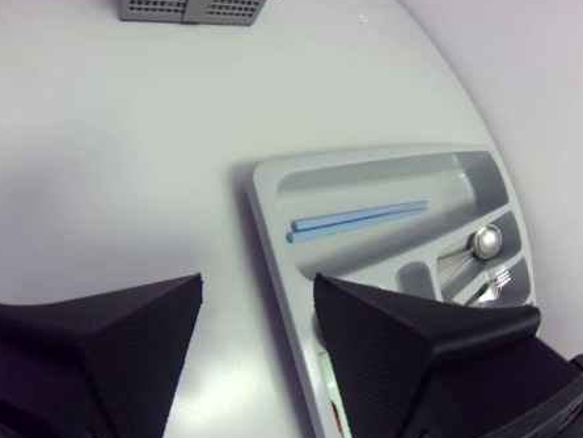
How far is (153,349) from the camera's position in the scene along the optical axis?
7.5 cm

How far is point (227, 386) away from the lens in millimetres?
163

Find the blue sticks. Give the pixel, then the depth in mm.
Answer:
(359, 219), 245 mm

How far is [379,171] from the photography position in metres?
0.247

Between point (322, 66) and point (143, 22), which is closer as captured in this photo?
point (143, 22)

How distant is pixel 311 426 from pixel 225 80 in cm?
28.3

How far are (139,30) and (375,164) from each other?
24.1cm

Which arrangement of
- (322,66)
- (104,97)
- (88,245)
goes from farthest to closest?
(322,66)
(104,97)
(88,245)

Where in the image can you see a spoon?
(486, 240)

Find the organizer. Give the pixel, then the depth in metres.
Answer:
(274, 194), 0.180 metres

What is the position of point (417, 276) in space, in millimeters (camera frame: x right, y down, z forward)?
(100, 45, 218)

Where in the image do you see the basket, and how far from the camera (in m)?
(197, 3), 0.209 m

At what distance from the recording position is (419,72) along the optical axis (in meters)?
0.431

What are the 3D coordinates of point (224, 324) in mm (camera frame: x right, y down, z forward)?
(-40, 66, 175)

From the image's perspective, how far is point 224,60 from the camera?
23.8 centimetres

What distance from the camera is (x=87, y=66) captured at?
6.83 inches

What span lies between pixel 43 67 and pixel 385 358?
28.3 centimetres

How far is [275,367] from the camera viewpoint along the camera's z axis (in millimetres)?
181

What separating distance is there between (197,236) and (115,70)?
0.497 feet

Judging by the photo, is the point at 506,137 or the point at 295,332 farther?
the point at 506,137

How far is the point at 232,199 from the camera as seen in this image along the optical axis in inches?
7.96
